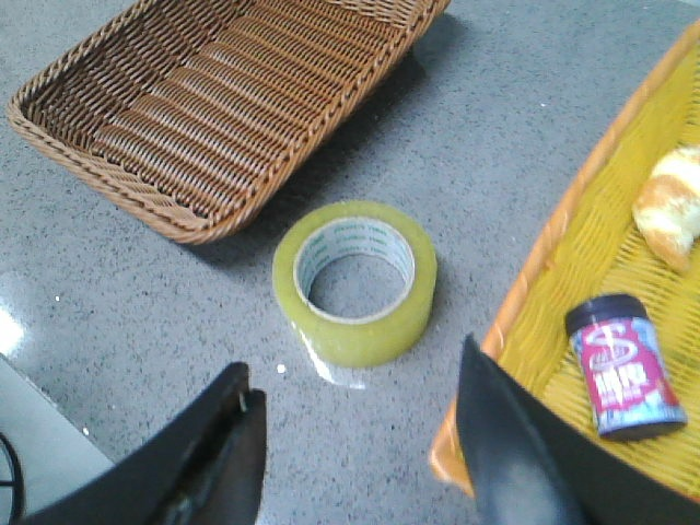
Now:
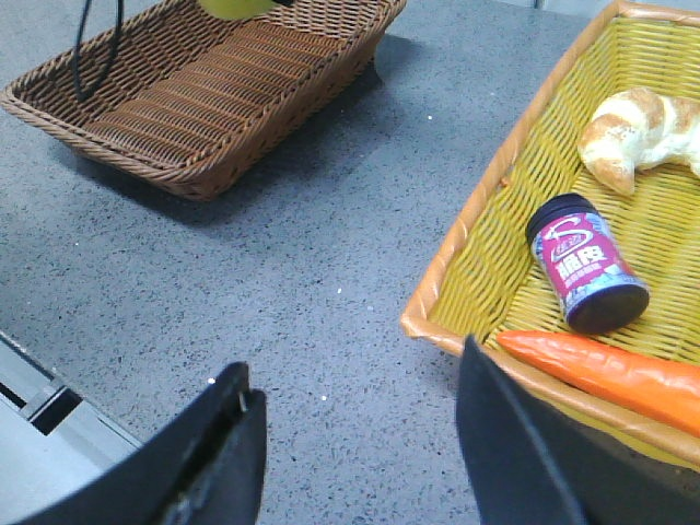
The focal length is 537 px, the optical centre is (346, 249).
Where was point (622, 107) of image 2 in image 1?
[690, 173]
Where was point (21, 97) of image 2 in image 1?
[29, 111]
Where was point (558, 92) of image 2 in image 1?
[619, 144]
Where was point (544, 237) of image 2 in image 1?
[584, 339]
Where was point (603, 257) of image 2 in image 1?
[645, 381]
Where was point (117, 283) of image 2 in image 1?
[142, 333]
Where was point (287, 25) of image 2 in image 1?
out of view
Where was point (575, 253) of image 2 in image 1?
[616, 369]
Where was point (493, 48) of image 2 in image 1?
[549, 36]
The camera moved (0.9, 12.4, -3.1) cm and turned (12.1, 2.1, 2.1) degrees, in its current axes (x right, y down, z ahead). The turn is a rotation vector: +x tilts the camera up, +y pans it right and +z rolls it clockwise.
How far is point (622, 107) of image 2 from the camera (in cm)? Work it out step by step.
In image 1: (690, 173)
Lens distortion: small
Corrected for the turn = (690, 173) rotated by (-12.1, -2.1, -2.1) degrees = (659, 276)
Shift in y = 276 - 107 = 169 px
Pixels from centre = 276 - 249 = 27 px
Depth = (focal length × move down - pixels from centre × move ahead) / shift = (537 × 12.4 - 27 × (-3.1)) / 169 = (6658.8 - (-83.7)) / 169 = 6742.5 / 169 = 39.9 cm
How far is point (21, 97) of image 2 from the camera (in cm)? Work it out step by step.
In image 1: (29, 111)
Lens distortion: small
Corrected for the turn = (29, 111) rotated by (-12.1, -2.1, -2.1) degrees = (9, 237)
Shift in y = 237 - 97 = 140 px
Pixels from centre = 237 - 249 = -12 px
Depth = (focal length × move down - pixels from centre × move ahead) / shift = (537 × 12.4 - (-12) × (-3.1)) / 140 = (6658.8 - 37.2) / 140 = 6621.6 / 140 = 47.3 cm
